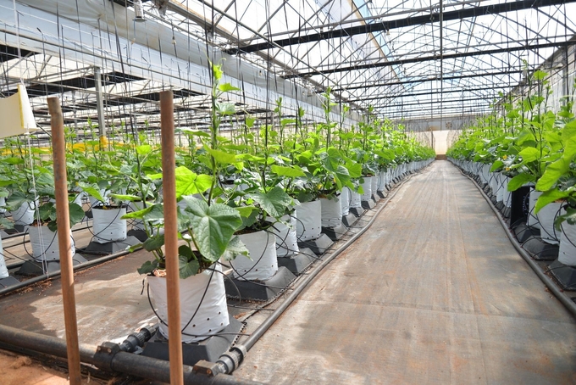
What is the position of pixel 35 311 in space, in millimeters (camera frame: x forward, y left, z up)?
(2057, 1378, -649)

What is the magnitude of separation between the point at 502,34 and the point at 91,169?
11333 millimetres

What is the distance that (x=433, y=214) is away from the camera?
440cm

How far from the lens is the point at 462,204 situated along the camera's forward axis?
5.12 meters

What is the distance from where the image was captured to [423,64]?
56.3 ft

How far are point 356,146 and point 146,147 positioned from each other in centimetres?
337

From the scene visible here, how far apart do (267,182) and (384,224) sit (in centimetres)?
201

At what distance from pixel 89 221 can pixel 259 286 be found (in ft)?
11.9

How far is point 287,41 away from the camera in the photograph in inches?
344

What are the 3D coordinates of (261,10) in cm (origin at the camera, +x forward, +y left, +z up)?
(784, 55, 378)

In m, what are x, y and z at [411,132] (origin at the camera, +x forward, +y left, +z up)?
(15.17, -4.96, 2.40)

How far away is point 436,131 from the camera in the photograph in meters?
32.6

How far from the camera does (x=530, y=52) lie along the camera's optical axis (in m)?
12.1

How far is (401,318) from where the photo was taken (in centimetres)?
177

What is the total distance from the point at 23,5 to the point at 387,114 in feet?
68.9

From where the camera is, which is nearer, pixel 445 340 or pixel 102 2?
pixel 445 340

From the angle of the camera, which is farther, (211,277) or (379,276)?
(379,276)

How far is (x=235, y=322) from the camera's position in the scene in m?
1.70

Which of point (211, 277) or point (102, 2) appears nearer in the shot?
point (211, 277)

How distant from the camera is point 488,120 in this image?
7.04 meters

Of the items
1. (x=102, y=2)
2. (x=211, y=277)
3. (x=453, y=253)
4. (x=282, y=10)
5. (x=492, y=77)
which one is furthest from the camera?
(x=492, y=77)

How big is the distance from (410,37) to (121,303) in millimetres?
13418

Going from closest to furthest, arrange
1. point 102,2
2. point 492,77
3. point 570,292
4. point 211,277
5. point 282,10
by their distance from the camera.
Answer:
1. point 211,277
2. point 570,292
3. point 102,2
4. point 282,10
5. point 492,77
